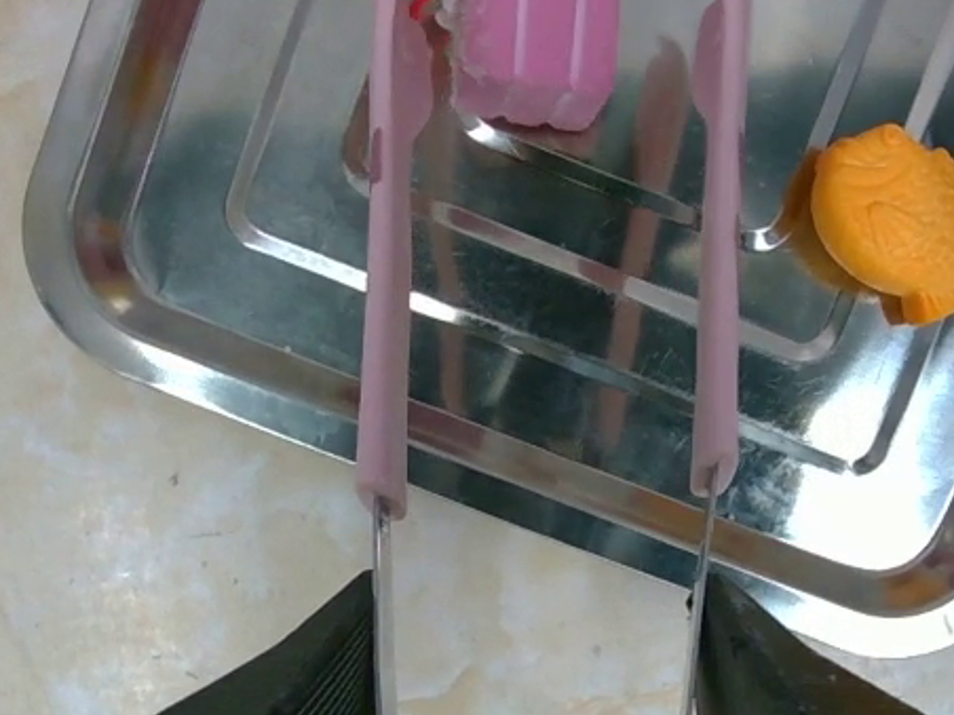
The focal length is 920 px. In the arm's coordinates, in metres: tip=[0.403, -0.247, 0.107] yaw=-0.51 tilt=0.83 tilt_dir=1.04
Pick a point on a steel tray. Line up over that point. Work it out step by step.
Steel tray: at (195, 205)
Where the gripper would land: (531, 541)
Offset right in the image ≈ -0.084 m
Offset up in the image ≈ 0.083 m
Image right, in the arm's axes = (cos(yaw), sin(yaw)) = (cos(-0.51), sin(-0.51)) = (0.873, -0.488)
Image up, in the arm's axes = (-sin(yaw), cos(yaw)) = (0.488, 0.873)
Move = offset right × image right + offset up × image up = -0.084 × (0.873, -0.488) + 0.083 × (0.488, 0.873) = (-0.033, 0.113) m
Goal = tip + move = (0.403, -0.247) + (-0.033, 0.113) = (0.370, -0.134) m
Distance to move = √((-0.033)² + 0.113²) = 0.118 m
Lined up to begin with (within 0.02 m)? 0.118 ≥ 0.02, so no
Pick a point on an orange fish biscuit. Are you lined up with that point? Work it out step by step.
Orange fish biscuit: at (933, 252)
Where the gripper would land: (531, 541)
Offset right in the image ≈ 0.093 m
Offset up in the image ≈ 0.070 m
Image right, in the arm's axes = (cos(yaw), sin(yaw)) = (cos(-0.51), sin(-0.51)) = (0.873, -0.488)
Image up, in the arm's axes = (-sin(yaw), cos(yaw)) = (0.488, 0.873)
Move = offset right × image right + offset up × image up = 0.093 × (0.873, -0.488) + 0.070 × (0.488, 0.873) = (0.115, 0.016) m
Goal = tip + move = (0.403, -0.247) + (0.115, 0.016) = (0.518, -0.231) m
Distance to move = √(0.115² + 0.016²) = 0.116 m
Lined up (within 0.02 m)? 0.116 ≥ 0.02, so no
